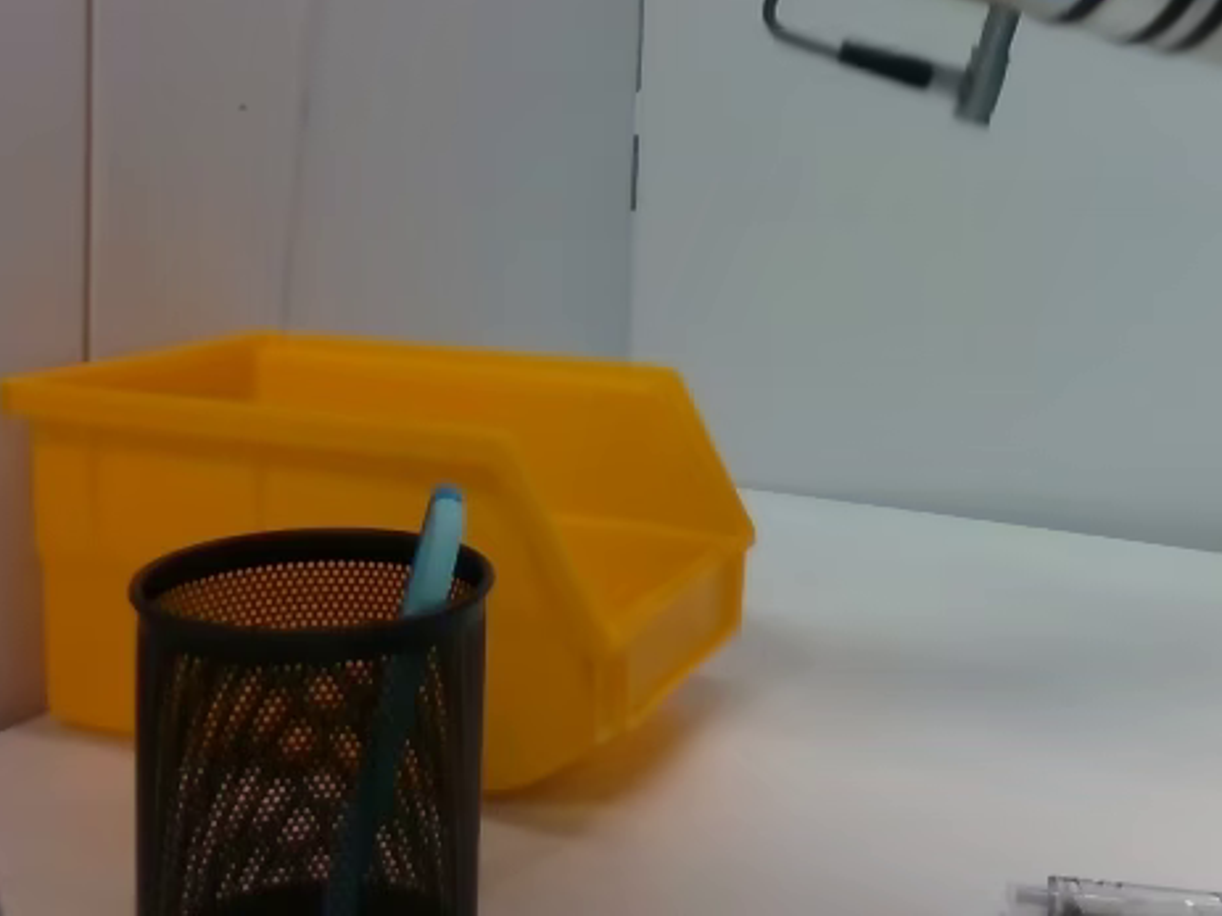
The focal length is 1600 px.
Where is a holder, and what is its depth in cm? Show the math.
Location: (307, 735)
Endpoints: (138, 723), (481, 723)
Size in pixels = 481 - 138 = 343 px
Real size: about 7.4 cm
Distance from the camera = focal length * real size / size in pixels = 1600 * 7.4 / 343 = 34.5 cm
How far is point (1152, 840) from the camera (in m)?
0.498
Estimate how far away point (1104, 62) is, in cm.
85.6
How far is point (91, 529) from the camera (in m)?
0.530
